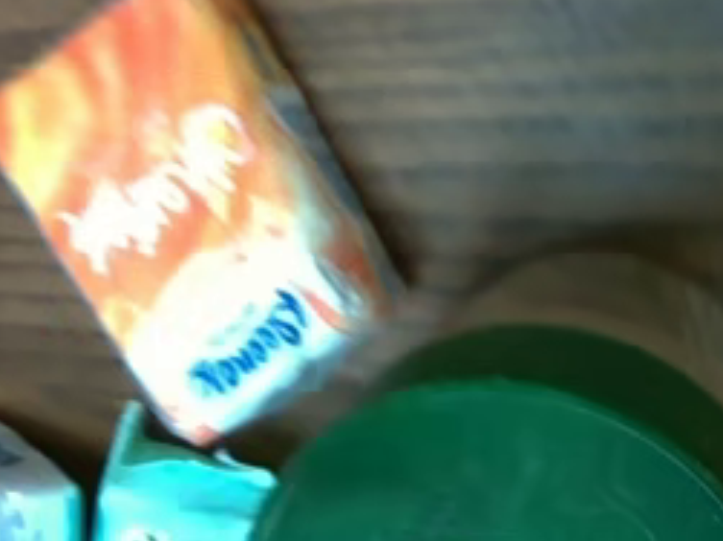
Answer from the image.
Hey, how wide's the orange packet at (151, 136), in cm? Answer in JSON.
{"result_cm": 5.3}
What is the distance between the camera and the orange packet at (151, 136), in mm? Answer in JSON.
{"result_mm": 163}
